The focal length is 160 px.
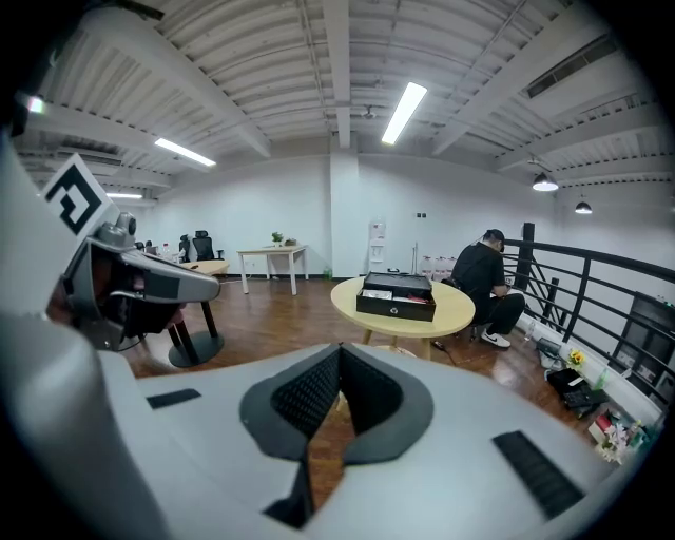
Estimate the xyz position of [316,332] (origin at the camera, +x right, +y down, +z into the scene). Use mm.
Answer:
(-220, 667, 1529)

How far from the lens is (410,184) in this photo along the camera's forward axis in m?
2.864

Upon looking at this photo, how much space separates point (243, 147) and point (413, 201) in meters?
3.865

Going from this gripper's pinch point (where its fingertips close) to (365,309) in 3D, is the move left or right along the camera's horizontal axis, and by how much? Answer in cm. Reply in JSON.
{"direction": "right", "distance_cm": 9.0}

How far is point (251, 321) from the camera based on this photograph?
1688 millimetres

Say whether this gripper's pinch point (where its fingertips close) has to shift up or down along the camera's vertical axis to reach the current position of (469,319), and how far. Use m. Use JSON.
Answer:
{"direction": "down", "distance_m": 0.109}

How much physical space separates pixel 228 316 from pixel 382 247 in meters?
2.684

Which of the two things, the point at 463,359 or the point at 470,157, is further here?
the point at 470,157

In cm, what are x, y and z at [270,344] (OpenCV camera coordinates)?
(-62.9, 71.7, 131.9)

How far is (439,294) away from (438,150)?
3.406m

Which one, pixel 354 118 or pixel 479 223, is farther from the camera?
pixel 479 223

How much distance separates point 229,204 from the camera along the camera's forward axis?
3.176 m

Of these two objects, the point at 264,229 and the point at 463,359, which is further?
the point at 264,229

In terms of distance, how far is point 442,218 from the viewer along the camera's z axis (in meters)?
2.943

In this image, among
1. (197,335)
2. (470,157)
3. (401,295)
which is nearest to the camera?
(401,295)

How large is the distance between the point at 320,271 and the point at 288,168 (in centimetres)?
231.4

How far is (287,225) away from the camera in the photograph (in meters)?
3.221

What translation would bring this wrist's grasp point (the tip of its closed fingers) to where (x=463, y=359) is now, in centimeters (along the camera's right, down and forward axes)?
(104.1, 71.3, 90.2)

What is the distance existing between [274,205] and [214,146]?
1924 mm

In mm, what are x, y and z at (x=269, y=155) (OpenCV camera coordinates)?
(-1481, -2383, 2844)

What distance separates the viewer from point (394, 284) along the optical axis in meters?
0.550

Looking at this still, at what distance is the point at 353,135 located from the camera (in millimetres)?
2587

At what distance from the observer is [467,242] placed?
296.7cm

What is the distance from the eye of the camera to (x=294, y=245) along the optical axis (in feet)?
10.573

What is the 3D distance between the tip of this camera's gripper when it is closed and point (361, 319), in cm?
36.9

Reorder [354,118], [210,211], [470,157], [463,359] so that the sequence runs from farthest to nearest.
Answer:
1. [210,211]
2. [470,157]
3. [354,118]
4. [463,359]

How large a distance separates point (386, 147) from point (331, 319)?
3.363m
